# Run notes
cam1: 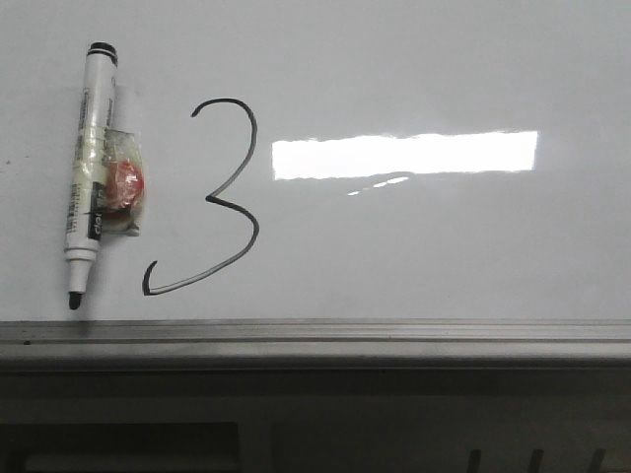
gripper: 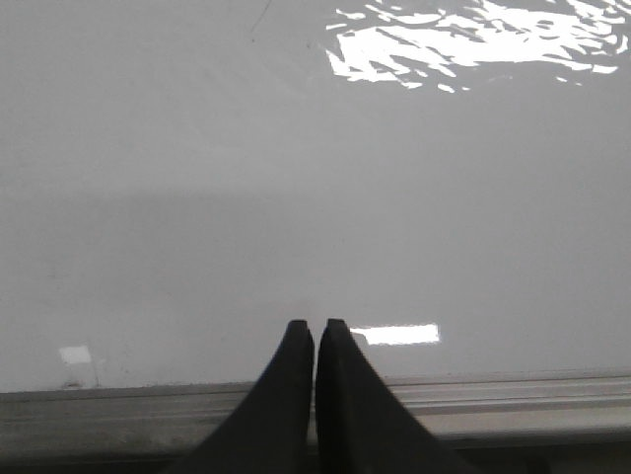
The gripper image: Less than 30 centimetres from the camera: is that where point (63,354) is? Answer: yes
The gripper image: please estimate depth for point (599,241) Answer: 15.6 centimetres
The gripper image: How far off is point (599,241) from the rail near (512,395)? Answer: 5.6 centimetres
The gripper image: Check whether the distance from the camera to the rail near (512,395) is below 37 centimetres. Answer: yes
